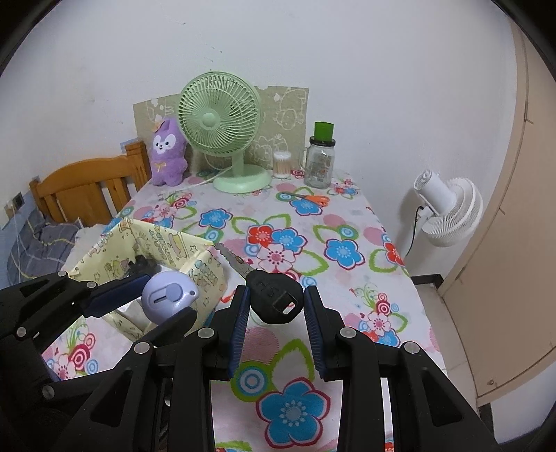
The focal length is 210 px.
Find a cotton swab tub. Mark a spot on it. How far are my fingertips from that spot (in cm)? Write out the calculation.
Where the fingertips would meet: pixel (278, 297), depth ≈ 12.9 cm
Cotton swab tub: pixel (281, 164), depth ≈ 62.1 cm
Ahead = object depth - fingertip depth = 62.1 - 12.9 = 49.2 cm
Right of the fingertips ≈ 1.5 cm
Down from the fingertips ≈ -25.7 cm
Total distance = √(ahead² + right² + down²) = √(49.2² + 1.5² + (-25.7)²) = 55.5 cm
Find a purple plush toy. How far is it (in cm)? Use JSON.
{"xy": [167, 152], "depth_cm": 55.3}
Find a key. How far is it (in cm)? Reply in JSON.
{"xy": [274, 296], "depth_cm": 12.0}
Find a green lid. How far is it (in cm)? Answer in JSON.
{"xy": [324, 131], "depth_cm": 49.9}
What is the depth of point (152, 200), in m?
0.545
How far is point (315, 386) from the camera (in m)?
0.213
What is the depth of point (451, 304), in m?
0.990
